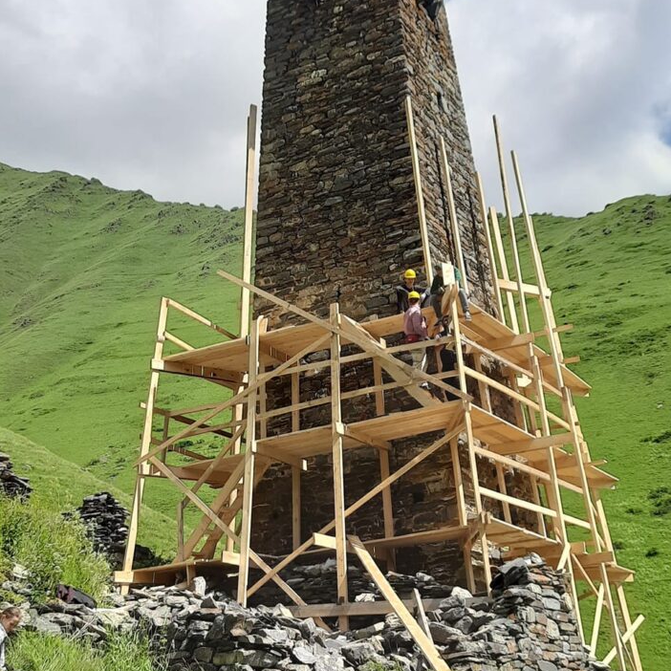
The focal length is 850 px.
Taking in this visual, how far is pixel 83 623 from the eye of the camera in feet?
29.0

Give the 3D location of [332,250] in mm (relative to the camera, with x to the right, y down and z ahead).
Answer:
(-56, -1413, 14120)

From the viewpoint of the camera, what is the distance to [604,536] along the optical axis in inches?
583

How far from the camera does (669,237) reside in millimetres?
51956

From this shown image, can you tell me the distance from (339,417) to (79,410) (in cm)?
3503

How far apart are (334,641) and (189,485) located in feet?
78.9

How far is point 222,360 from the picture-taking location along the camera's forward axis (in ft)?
45.6

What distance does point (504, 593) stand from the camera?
359 inches

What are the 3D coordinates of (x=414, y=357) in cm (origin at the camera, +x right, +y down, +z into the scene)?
(117, 33, 1259)

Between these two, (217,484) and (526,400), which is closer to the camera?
(526,400)

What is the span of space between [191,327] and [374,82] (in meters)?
39.8

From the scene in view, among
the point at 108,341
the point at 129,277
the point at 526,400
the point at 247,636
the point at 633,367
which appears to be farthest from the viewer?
the point at 129,277

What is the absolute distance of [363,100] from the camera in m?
15.0

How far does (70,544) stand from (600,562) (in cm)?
764

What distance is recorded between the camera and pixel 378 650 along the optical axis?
337 inches

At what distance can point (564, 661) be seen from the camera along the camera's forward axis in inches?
349

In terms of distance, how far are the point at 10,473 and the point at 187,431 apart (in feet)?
21.4

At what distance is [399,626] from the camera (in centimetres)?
910

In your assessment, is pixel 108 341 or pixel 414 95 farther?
pixel 108 341

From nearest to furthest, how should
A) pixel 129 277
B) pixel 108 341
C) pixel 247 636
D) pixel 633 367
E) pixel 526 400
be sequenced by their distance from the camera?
pixel 247 636 → pixel 526 400 → pixel 633 367 → pixel 108 341 → pixel 129 277

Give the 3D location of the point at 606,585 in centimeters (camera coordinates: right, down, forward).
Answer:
(400, 369, 1275)

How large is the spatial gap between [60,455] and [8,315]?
131ft

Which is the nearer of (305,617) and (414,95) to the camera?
(305,617)
